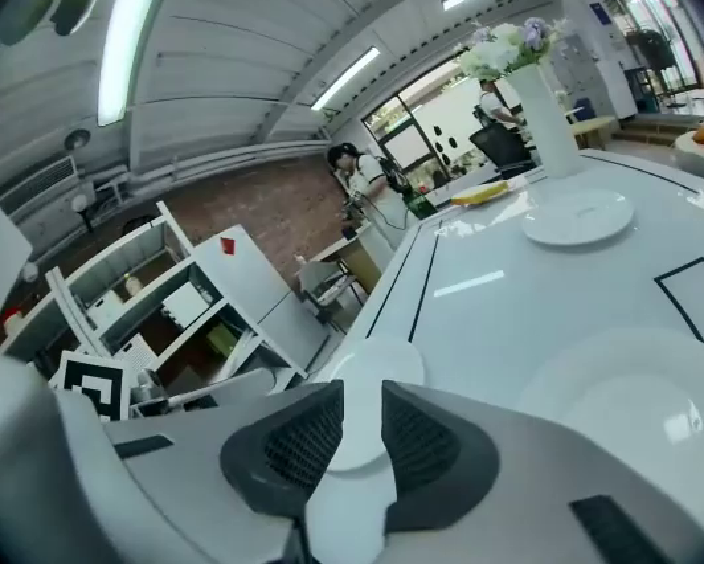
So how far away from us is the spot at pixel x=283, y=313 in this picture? about 185.8 centimeters
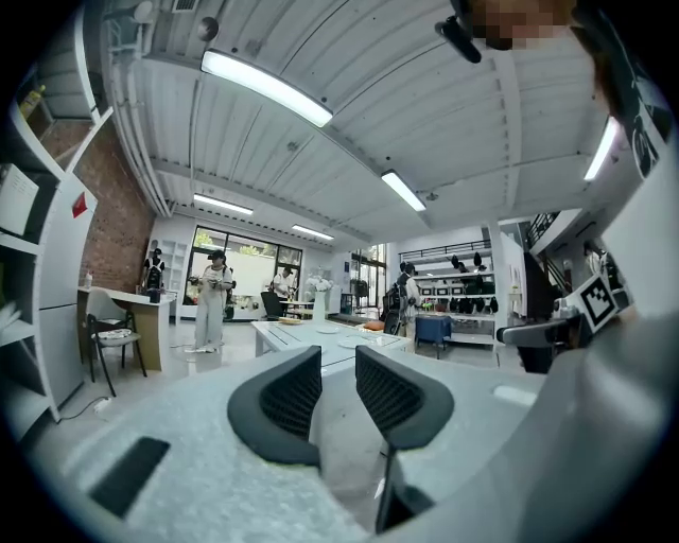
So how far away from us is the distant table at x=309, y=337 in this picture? about 75.0 centimeters
